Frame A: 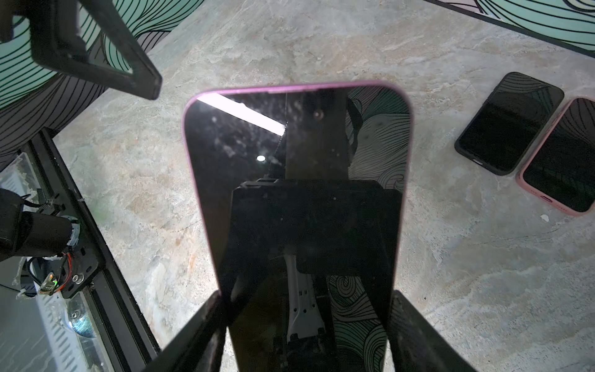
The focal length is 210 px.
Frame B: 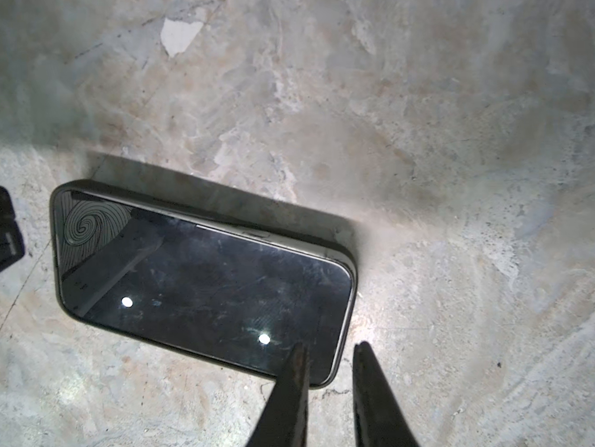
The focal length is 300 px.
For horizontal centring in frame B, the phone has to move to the right.
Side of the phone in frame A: right.
